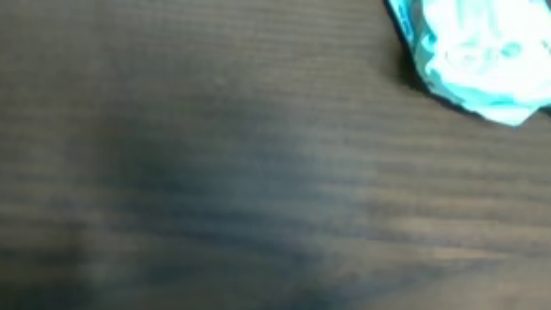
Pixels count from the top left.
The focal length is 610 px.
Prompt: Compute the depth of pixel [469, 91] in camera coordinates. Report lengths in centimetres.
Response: 21.4cm

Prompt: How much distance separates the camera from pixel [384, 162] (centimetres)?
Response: 21.5cm

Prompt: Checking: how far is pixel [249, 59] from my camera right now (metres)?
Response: 0.221m

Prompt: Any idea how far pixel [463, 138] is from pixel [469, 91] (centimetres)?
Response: 2.0cm

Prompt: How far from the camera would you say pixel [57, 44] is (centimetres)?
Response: 20.7cm

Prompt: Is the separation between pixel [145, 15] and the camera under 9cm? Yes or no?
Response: no

